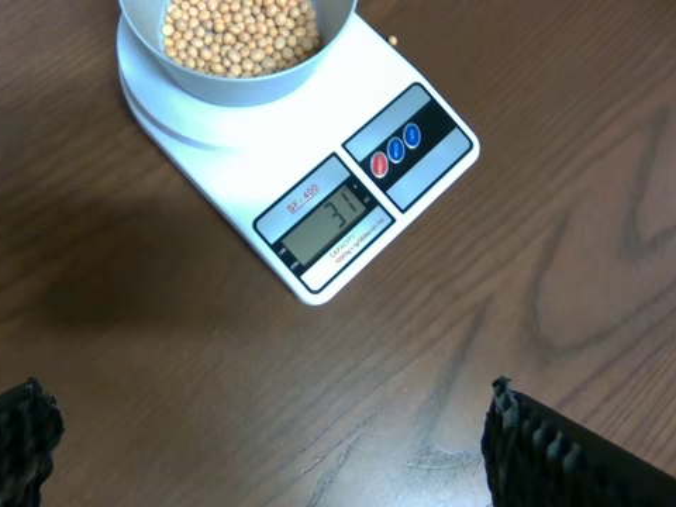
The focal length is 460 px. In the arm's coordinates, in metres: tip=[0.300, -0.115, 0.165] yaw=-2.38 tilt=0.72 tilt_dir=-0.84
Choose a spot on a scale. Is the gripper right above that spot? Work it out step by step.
Scale: pixel (320, 166)
Where the gripper would land: (262, 389)
Error right in the picture ≈ 0.032 m
Error up in the picture ≈ 0.127 m
Picture right, in the arm's axes = (cos(yaw), sin(yaw)) = (cos(-2.38), sin(-2.38)) = (-0.724, -0.690)
Picture up, in the arm's axes = (-sin(yaw), cos(yaw)) = (0.690, -0.724)
Move = error right * picture right + error up * picture up = 0.032 * (-0.724, -0.690) + 0.127 * (0.690, -0.724) = (0.064, -0.114) m
New position = tip + move = (0.300, -0.115) + (0.064, -0.114) = (0.364, -0.229) m
Distance to move = sqrt(0.064^2 + (-0.114)^2) = 0.131 m
Lined up (within 0.02 m)? 0.131 >= 0.02, so no
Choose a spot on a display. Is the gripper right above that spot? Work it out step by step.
Display: pixel (342, 209)
Where the gripper would land: (262, 389)
Error right in the picture ≈ 0.046 m
Error up in the picture ≈ 0.103 m
Picture right, in the arm's axes = (cos(yaw), sin(yaw)) = (cos(-2.38), sin(-2.38)) = (-0.724, -0.690)
Picture up, in the arm's axes = (-sin(yaw), cos(yaw)) = (0.690, -0.724)
Move = error right * picture right + error up * picture up = 0.046 * (-0.724, -0.690) + 0.103 * (0.690, -0.724) = (0.038, -0.106) m
New position = tip + move = (0.300, -0.115) + (0.038, -0.106) = (0.338, -0.221) m
Distance to move = sqrt(0.038^2 + (-0.106)^2) = 0.113 m
Lined up (within 0.02 m)? 0.113 >= 0.02, so no
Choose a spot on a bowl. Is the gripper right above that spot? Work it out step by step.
Bowl: pixel (235, 92)
Where the gripper would land: (262, 389)
Error right in the picture ≈ -0.017 m
Error up in the picture ≈ 0.146 m
Picture right, in the arm's axes = (cos(yaw), sin(yaw)) = (cos(-2.38), sin(-2.38)) = (-0.724, -0.690)
Picture up, in the arm's axes = (-sin(yaw), cos(yaw)) = (0.690, -0.724)
Move = error right * picture right + error up * picture up = -0.017 * (-0.724, -0.690) + 0.146 * (0.690, -0.724) = (0.113, -0.094) m
New position = tip + move = (0.300, -0.115) + (0.113, -0.094) = (0.413, -0.209) m
Distance to move = sqrt(0.113^2 + (-0.094)^2) = 0.147 m
Lined up (within 0.02 m)? 0.147 >= 0.02, so no
